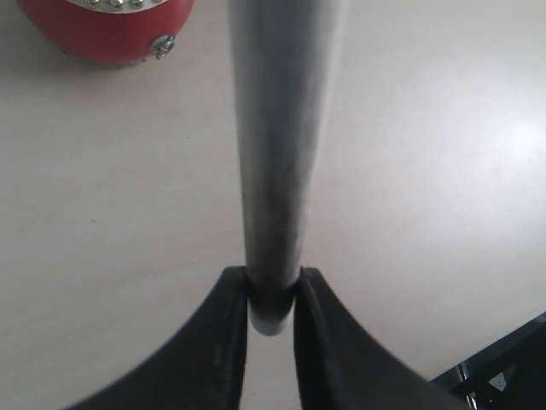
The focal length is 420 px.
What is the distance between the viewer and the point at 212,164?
1.275ft

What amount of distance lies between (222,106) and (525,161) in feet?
1.29

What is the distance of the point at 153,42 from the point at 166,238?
6.31 inches

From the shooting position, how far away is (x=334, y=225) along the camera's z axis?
1.386 feet

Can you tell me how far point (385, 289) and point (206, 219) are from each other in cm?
19.8

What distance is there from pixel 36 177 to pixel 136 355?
16.3 cm

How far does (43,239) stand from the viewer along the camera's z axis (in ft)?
1.08

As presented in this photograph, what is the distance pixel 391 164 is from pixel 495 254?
0.17m

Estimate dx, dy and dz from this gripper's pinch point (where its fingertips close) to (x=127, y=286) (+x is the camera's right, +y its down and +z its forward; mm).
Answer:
(-119, 50, 226)

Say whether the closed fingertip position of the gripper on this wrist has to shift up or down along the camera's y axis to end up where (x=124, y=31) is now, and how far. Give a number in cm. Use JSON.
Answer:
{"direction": "up", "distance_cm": 14.1}

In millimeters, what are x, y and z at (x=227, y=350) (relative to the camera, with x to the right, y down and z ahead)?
(-8, 30, 76)

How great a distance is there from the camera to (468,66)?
52.6cm

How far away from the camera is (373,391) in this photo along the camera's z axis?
6.3 cm

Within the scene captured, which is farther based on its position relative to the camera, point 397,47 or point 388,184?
point 397,47

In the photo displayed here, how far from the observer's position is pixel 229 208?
387mm

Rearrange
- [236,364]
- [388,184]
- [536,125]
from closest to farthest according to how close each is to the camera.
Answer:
[236,364] → [388,184] → [536,125]

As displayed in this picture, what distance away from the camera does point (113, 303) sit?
0.34 m

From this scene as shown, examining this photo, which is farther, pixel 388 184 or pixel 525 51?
pixel 525 51

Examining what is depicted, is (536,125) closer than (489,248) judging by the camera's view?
No

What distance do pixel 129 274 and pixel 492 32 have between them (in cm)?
52.9

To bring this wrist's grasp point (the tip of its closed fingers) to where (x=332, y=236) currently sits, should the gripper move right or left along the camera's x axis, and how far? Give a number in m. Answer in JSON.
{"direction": "right", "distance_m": 0.059}

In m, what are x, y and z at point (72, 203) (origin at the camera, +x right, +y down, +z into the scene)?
(-0.161, 0.014, 0.342)

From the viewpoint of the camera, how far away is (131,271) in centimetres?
34.9

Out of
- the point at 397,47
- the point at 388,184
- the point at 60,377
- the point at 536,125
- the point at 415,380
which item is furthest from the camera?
the point at 536,125

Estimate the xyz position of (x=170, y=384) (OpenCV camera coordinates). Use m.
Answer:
(-0.015, 0.030, 0.064)

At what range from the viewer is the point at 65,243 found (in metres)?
0.34

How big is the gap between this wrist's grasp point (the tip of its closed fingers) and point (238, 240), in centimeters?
26.7
